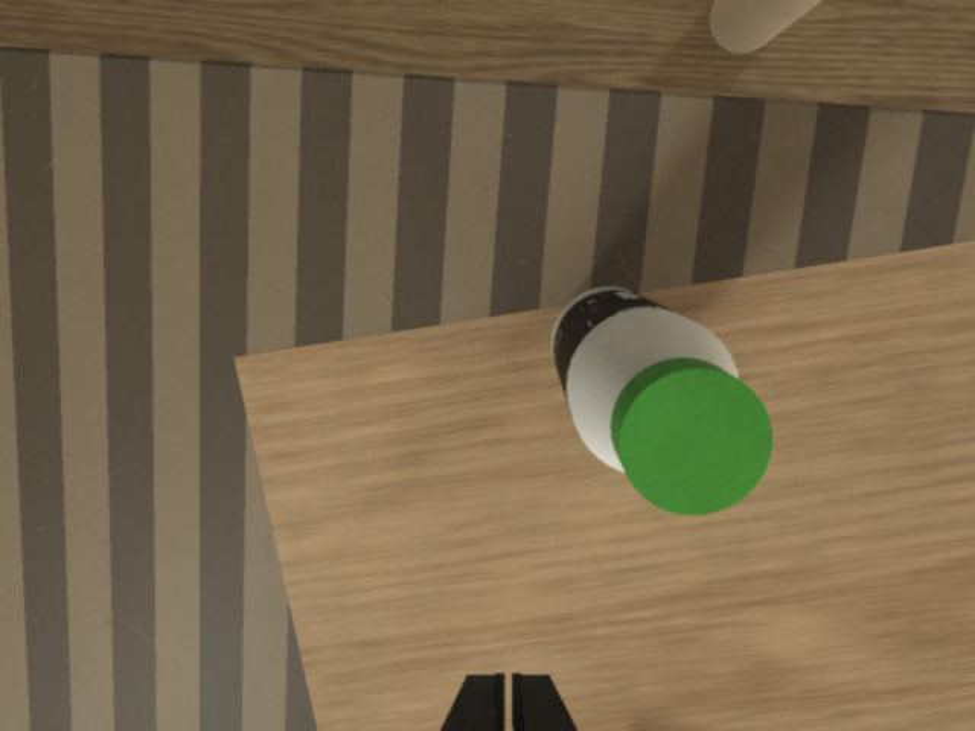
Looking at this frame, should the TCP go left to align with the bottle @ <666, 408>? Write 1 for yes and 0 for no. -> 0
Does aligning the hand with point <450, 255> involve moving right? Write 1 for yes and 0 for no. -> 0
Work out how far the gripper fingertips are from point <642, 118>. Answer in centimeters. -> 22.0 cm
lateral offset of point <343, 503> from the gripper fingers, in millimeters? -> 65 mm to the left
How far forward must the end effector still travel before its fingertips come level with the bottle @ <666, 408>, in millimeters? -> 52 mm
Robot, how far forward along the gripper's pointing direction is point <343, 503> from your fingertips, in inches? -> 7.5 in
